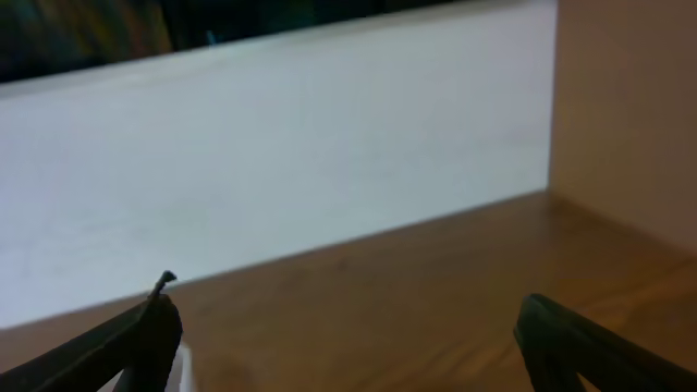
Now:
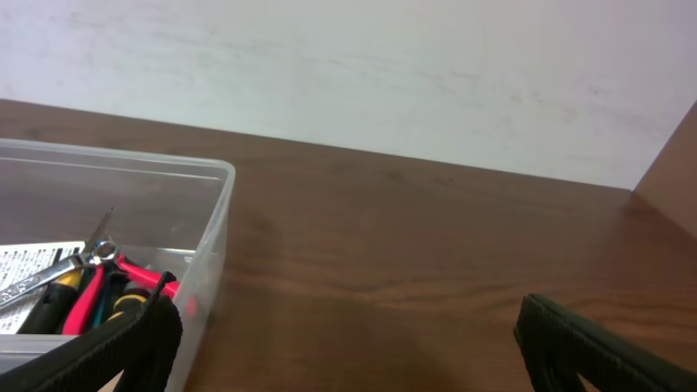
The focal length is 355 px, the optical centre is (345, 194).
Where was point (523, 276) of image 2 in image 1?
[474, 319]
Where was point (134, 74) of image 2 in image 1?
[78, 265]
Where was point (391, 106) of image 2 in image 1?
[317, 203]
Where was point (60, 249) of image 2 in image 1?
out of view
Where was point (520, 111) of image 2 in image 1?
[425, 166]
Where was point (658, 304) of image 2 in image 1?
[589, 296]
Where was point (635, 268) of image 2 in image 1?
[564, 268]
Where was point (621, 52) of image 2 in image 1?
[479, 94]
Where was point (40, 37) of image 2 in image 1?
out of view
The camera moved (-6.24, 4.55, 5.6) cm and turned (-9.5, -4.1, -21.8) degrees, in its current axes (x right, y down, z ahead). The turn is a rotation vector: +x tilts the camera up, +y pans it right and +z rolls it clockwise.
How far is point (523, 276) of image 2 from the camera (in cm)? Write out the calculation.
Match in image 1: (474, 319)
Lens distortion: small
Without the rotation = (474, 319) rotated by (9.5, 4.1, 21.8) degrees = (451, 301)
Disparity in x = 451 − 523 = -72 px
Pixels from centre = 451 − 345 = 106 px
Depth = (focal length × move right − pixels from centre × move ahead) / disparity = (355 × (-6.24) − 106 × 5.6) / (-72) = (-2215.2 − 593.6) / (-72) = -2808.8 / (-72) = 39.0 cm
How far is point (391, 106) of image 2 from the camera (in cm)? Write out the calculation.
Match in image 1: (317, 203)
Lens distortion: small
Without the rotation = (317, 203) rotated by (9.5, 4.1, 21.8) degrees = (352, 139)
Disparity in x = 352 − 391 = -39 px
Pixels from centre = 352 − 345 = 7 px
Depth = (focal length × move right − pixels from centre × move ahead) / disparity = (355 × (-6.24) − 7 × 5.6) / (-39) = (-2215.2 − 39.2) / (-39) = -2254.4 / (-39) = 57.8 cm
